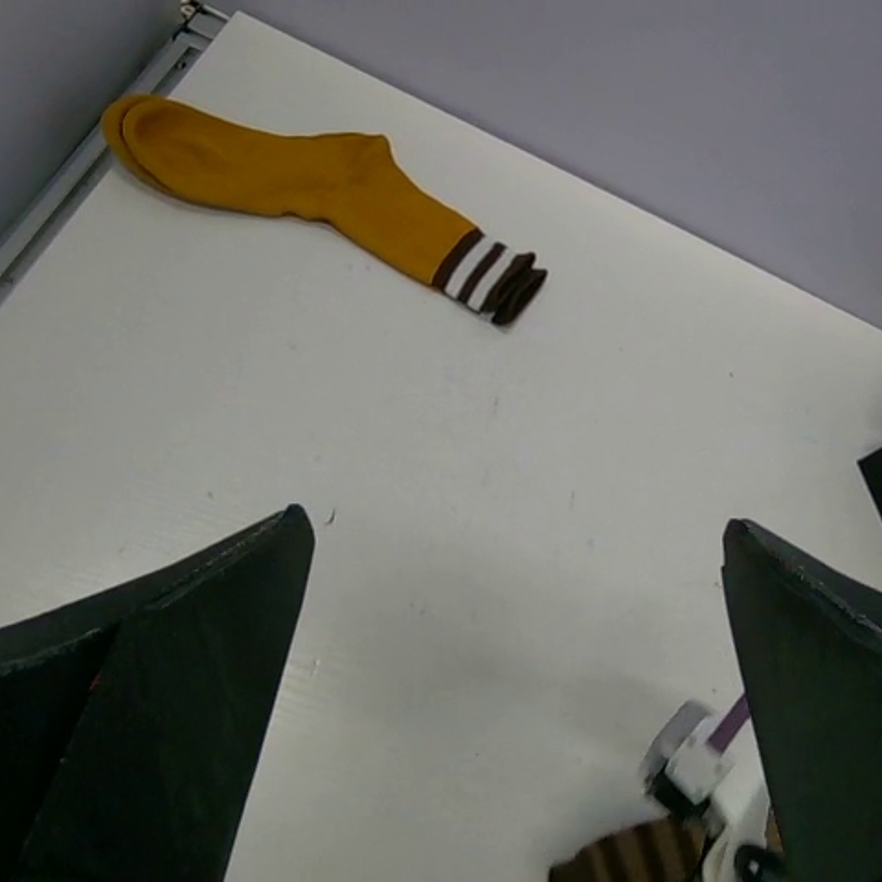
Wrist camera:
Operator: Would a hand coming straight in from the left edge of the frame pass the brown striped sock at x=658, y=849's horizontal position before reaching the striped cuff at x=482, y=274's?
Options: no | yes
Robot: no
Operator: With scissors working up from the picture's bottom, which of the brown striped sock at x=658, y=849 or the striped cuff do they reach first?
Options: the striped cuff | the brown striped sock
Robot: the brown striped sock
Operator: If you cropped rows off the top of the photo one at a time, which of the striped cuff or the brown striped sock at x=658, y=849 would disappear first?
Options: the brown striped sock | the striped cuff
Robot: the striped cuff
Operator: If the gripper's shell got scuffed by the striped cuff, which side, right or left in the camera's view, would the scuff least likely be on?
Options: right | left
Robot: right
